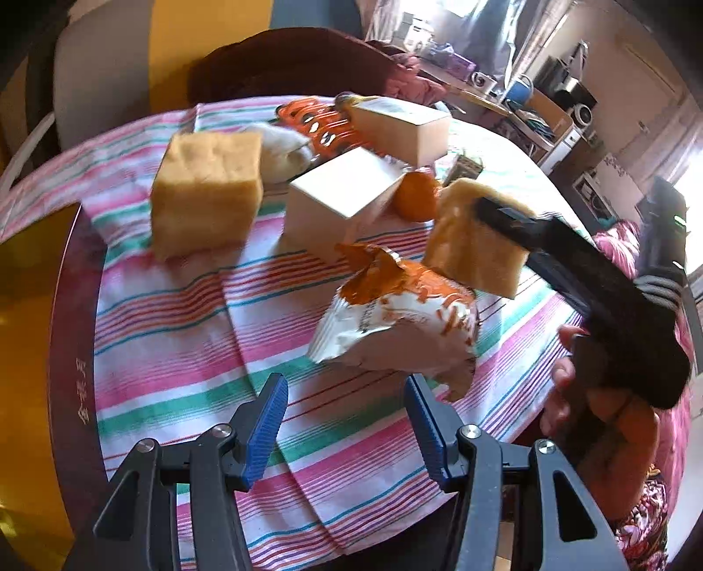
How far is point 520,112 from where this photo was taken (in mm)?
1071

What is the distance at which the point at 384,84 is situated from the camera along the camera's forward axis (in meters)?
0.420

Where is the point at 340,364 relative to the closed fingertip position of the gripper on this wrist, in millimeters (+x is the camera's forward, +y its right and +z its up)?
(41, -3, -3)

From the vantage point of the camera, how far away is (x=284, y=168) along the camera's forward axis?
0.695 ft

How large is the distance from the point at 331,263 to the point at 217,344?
0.338ft

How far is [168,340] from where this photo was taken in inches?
5.95

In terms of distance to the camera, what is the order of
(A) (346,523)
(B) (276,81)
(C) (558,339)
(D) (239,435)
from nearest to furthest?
(D) (239,435) < (A) (346,523) < (C) (558,339) < (B) (276,81)

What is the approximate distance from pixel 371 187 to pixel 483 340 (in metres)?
0.159

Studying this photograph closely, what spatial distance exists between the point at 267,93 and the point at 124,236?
546 millimetres

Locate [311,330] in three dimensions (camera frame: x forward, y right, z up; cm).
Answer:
(17.8, -2.2, -1.6)

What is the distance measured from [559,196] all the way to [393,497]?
0.794 meters

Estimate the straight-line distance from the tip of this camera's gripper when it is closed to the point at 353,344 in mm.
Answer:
19

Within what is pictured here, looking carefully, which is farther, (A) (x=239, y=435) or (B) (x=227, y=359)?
(B) (x=227, y=359)

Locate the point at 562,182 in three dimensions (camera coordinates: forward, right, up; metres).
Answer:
(1.617, 1.915, 1.093)

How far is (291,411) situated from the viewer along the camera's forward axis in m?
0.151

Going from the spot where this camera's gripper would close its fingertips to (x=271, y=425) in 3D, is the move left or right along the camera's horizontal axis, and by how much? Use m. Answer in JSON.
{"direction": "left", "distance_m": 0.027}

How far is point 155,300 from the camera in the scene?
15.8cm

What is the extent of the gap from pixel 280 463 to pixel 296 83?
698 mm

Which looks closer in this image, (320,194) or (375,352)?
(375,352)

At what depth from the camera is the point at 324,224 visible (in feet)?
0.583

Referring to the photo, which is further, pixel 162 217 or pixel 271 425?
pixel 162 217

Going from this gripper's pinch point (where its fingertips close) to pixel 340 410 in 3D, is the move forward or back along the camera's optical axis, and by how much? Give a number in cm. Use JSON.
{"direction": "forward", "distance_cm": 2.8}

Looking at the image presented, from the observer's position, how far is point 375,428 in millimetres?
158

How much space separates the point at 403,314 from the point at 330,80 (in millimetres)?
600

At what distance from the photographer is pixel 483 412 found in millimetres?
184

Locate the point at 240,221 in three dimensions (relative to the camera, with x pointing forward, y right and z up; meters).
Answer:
(0.172, -0.073, 0.060)

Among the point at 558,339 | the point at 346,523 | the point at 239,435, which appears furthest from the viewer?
the point at 558,339
